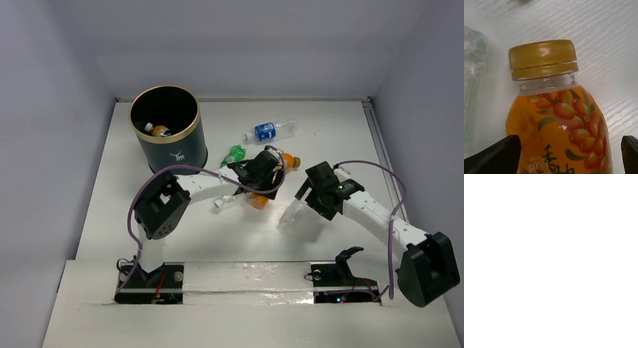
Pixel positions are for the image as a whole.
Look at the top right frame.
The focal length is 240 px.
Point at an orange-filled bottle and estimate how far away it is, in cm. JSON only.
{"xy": [562, 166], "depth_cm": 12.7}
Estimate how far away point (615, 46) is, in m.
0.173
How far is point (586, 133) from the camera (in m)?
0.131
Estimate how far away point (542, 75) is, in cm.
12.9
